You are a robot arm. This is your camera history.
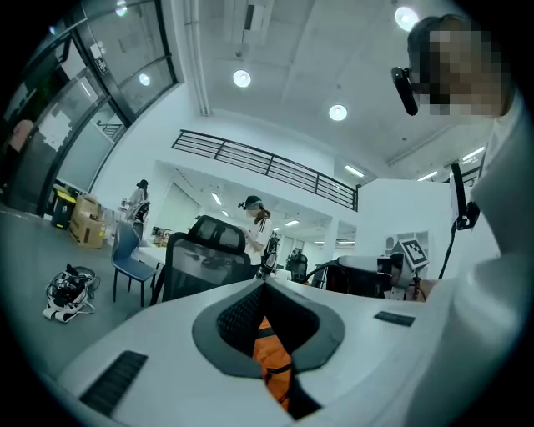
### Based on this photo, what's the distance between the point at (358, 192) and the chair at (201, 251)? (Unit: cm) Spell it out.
Four hundred seventy-two centimetres

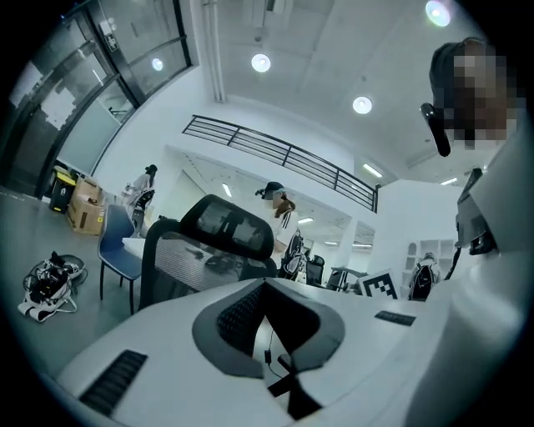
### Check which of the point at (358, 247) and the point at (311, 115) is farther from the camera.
The point at (358, 247)

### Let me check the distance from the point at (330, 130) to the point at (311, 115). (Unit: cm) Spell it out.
Eighty-two centimetres

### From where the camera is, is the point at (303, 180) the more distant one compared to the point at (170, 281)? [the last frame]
Yes

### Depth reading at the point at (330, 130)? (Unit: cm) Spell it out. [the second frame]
Three hundred forty-four centimetres

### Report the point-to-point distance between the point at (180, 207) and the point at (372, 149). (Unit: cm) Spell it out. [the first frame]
Eight hundred seventy-four centimetres

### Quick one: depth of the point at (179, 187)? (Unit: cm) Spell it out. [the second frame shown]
Four hundred centimetres

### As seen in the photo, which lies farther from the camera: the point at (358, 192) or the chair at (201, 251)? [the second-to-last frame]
The point at (358, 192)

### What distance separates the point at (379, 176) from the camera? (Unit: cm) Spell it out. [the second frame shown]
Four hundred eighty-four centimetres

